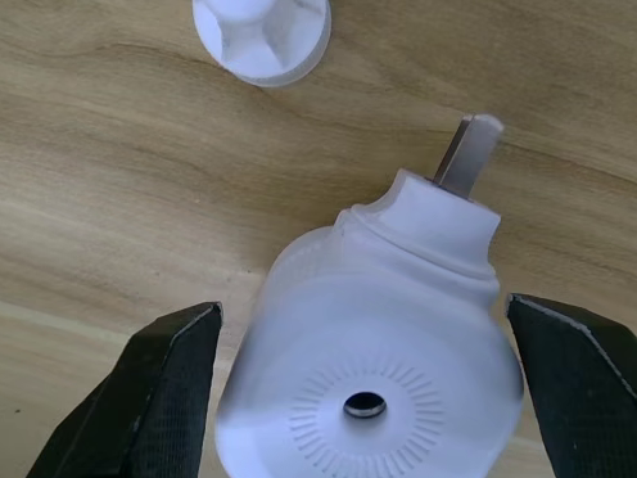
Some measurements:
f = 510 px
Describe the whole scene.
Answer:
A rounded white device with a flat prong lies on a light brown surface with a wood grain pattern, between two dark gripper fingers. Its face has a round hole ringed by short radiating lines. A white ridged cap sits near the top edge, partly out of view.
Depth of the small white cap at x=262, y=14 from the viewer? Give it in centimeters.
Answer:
8.7 cm
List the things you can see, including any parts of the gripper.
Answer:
White plug-in device, white cap, wood-look surface, two dark gripper fingers
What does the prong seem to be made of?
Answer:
Shiny metal
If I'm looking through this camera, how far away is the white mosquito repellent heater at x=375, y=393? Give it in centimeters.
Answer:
8.9 cm
